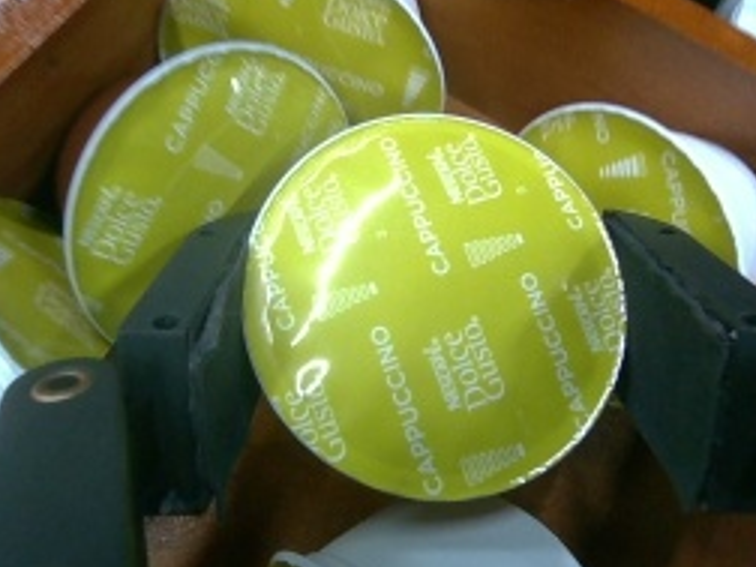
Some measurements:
[request] Along the horizontal axis of the image, is the wooden box @ x=556, y=28 left or right of the yellow-green foil lid marked cappuccino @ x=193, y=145?
[A] left
[B] right
[reply] [B] right
[request] The wooden box @ x=556, y=28 doesn't move. Which direction in the frame, up or down, does the yellow-green foil lid marked cappuccino have to travel to reach it?
[A] down
[B] up
[reply] [B] up
[request] Is the width of the yellow-green foil lid marked cappuccino shorter than 0.01 m?
[A] No
[B] Yes
[reply] [A] No
